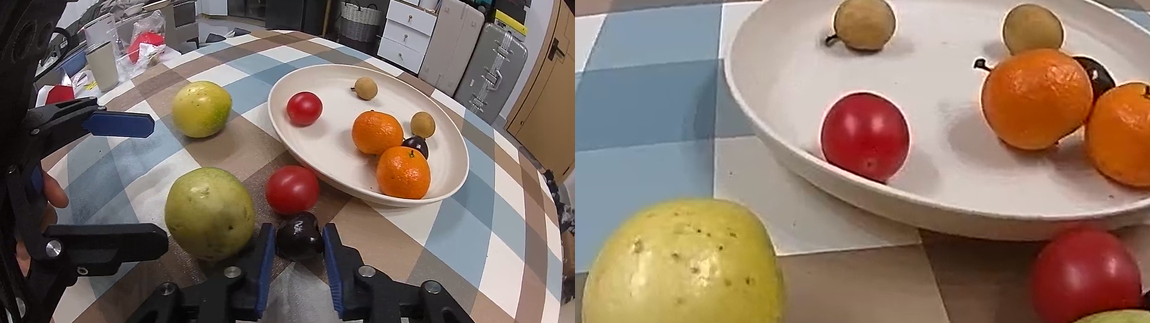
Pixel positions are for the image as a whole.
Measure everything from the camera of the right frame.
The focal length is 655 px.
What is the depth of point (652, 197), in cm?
23.9
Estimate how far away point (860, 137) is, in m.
0.24
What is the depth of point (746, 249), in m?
0.16
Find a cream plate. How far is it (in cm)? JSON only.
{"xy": [784, 93], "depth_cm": 29.1}
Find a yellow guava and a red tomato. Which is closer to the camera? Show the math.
Yellow guava: at (684, 306), depth ≈ 14.5 cm
Red tomato: at (1083, 279), depth ≈ 19.3 cm
Comparison: 14.5 < 19.3
Answer: yellow guava
